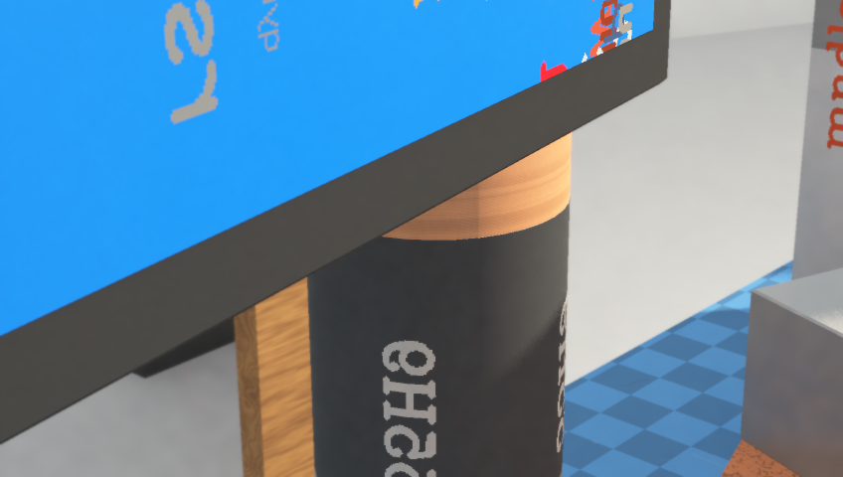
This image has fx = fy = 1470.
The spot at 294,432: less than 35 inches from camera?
Nope.
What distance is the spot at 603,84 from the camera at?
9.8 inches.
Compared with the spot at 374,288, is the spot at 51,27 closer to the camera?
Yep.
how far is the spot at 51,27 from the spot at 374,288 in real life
6.7 inches.
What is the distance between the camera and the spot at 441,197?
8.2 inches.
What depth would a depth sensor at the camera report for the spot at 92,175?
5.8 inches.
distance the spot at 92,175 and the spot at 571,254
96.8 inches.
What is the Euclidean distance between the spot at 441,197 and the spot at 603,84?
2.1 inches.
